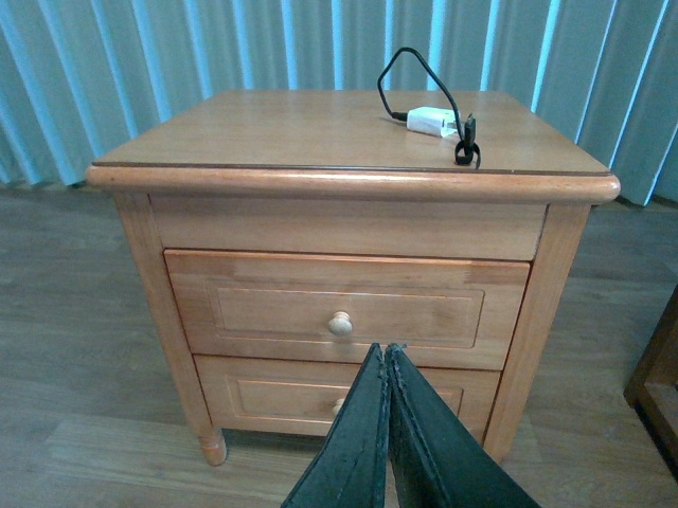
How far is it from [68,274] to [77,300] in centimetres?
14.8

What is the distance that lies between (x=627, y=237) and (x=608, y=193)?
1.12 metres

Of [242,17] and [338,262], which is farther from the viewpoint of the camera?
[242,17]

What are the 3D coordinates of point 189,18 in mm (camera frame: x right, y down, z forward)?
(-479, -767, 1330)

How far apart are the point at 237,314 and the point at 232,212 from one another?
12.7 centimetres

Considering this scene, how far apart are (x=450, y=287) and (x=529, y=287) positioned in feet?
0.26

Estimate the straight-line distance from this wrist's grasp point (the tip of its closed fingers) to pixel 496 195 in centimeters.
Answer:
30.3

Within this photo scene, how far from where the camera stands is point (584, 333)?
3.008 feet

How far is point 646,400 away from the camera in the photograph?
2.337ft

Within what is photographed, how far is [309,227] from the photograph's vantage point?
41.0 cm

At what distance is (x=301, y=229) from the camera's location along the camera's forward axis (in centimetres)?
41.2

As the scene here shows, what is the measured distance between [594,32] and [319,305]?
1.31 metres

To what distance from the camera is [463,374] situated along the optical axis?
0.50 meters

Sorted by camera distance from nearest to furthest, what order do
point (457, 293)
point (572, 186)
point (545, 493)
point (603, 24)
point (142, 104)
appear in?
point (572, 186)
point (457, 293)
point (545, 493)
point (603, 24)
point (142, 104)

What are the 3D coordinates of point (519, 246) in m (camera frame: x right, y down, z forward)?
(0.171, -0.012, 0.401)

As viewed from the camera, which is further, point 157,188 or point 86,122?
point 86,122

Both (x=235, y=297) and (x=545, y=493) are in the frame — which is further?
(x=545, y=493)

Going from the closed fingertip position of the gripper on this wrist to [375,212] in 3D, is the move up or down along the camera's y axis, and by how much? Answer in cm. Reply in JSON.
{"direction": "up", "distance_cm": 6.6}

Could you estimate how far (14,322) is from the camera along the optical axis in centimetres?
98.3

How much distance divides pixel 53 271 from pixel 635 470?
139.5cm

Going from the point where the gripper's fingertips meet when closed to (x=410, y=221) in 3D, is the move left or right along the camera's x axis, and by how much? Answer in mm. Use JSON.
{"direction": "right", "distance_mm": 59}

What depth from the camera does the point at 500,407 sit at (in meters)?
0.52

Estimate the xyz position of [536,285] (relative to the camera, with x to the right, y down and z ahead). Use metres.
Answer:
(0.198, 0.026, 0.423)

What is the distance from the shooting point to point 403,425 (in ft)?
0.25

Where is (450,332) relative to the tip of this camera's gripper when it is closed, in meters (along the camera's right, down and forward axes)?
(0.114, 0.059, 0.362)

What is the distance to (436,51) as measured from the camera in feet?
4.35

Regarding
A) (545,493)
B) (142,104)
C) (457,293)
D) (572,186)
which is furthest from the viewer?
(142,104)
